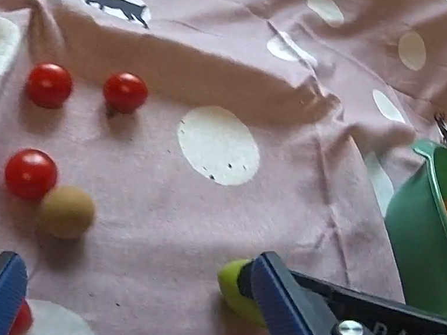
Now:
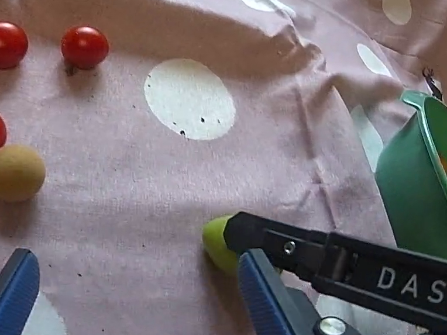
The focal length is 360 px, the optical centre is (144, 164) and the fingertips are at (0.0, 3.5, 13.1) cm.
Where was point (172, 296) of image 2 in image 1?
[199, 326]
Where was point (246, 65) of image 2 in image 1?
[270, 114]
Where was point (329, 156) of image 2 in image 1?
[344, 202]
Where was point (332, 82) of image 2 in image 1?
[349, 132]
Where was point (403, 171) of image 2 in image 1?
[412, 216]
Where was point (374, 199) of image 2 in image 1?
[383, 243]
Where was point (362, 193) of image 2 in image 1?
[372, 237]
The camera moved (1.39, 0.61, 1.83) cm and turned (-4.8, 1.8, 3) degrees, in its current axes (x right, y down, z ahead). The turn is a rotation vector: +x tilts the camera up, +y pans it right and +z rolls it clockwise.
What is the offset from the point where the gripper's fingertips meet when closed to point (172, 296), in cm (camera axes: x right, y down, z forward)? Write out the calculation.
Match in image 1: (199, 326)
Lens distortion: too large to triangulate
Estimated depth: about 16.3 cm
Right of the camera: about 1.3 cm
Down from the camera: about 6.3 cm
From the fingertips = (right, down, depth) - fingertips = (1.3, 6.3, 16.3) - (0.0, 3.5, 13.1) = (1.3, 2.8, 3.2) cm
Between the fingers? no
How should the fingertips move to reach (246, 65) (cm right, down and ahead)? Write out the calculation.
Match in image 1: (270, 114)
Lens distortion: too large to triangulate
Estimated depth: about 26.6 cm
Right of the camera: about 8.0 cm
Down from the camera: about -7.7 cm
From the fingertips = (right, down, depth) - fingertips = (8.0, -7.7, 26.6) - (0.0, 3.5, 13.1) = (8.0, -11.2, 13.5) cm
Between the fingers? no
